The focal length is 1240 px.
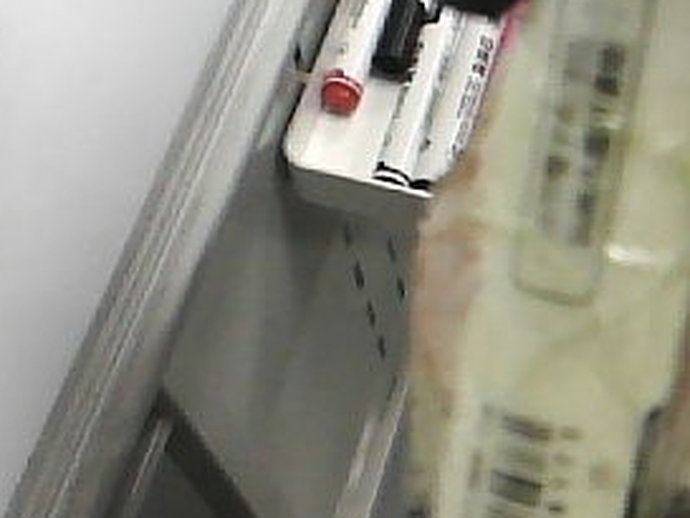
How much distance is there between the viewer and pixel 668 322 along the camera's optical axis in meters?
0.08

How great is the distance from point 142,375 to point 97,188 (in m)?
0.04

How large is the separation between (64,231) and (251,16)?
8.0cm

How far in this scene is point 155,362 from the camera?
29.1 cm

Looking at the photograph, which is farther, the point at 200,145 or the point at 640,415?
the point at 200,145

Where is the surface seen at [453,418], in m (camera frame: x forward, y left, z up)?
(0.089, -0.008, -0.011)

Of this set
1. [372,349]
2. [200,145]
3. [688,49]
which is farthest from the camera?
[372,349]

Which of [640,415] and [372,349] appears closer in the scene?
[640,415]

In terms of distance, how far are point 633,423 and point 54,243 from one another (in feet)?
0.70

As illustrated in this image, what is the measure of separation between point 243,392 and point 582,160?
1.316 ft

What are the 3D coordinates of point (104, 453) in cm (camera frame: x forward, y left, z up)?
(27.9, 5.2, -4.2)

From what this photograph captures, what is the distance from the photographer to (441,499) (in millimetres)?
90

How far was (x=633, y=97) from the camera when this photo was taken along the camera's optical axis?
78mm

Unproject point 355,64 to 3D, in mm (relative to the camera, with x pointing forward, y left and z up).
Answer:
(498, -4, 76)

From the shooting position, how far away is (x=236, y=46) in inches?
12.70

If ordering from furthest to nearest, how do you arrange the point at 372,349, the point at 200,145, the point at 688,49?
the point at 372,349
the point at 200,145
the point at 688,49

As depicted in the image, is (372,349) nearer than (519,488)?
No

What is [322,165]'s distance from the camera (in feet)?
1.55

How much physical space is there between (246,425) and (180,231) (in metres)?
0.19

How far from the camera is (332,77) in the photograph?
0.49m

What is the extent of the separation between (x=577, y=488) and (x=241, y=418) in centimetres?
39.5

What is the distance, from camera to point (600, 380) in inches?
3.21

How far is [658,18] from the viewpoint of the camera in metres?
0.08
